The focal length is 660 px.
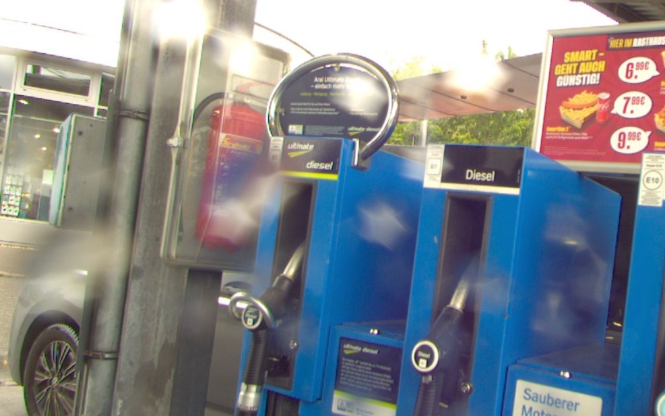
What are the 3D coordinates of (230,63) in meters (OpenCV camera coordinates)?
(-0.28, -0.40, 1.99)

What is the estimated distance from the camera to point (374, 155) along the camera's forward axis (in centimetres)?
141

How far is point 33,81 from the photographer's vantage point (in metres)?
17.2

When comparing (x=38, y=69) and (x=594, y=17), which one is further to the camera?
(x=38, y=69)

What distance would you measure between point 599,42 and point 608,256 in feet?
1.78

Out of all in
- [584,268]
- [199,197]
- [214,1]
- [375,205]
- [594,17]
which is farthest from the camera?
[214,1]

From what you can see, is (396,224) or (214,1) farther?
(214,1)

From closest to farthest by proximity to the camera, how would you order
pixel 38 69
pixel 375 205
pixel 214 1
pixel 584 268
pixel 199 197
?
pixel 584 268 < pixel 375 205 < pixel 199 197 < pixel 214 1 < pixel 38 69

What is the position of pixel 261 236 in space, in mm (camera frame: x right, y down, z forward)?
(-195, 78, 1938)

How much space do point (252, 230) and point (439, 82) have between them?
12.1 metres

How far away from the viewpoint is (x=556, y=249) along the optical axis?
49.3 inches

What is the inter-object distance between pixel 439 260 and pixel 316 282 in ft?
4.45

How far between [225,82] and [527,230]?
1146 millimetres

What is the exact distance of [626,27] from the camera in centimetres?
132

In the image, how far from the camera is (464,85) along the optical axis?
535 inches

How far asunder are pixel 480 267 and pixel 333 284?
1.16m

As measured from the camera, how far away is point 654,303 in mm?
2023

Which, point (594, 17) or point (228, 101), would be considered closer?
point (594, 17)

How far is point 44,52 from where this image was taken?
546 inches

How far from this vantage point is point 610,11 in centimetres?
116

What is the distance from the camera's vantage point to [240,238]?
6.18 feet

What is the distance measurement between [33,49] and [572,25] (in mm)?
14148

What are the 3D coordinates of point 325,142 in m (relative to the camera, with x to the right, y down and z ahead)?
(-0.01, -0.12, 1.32)
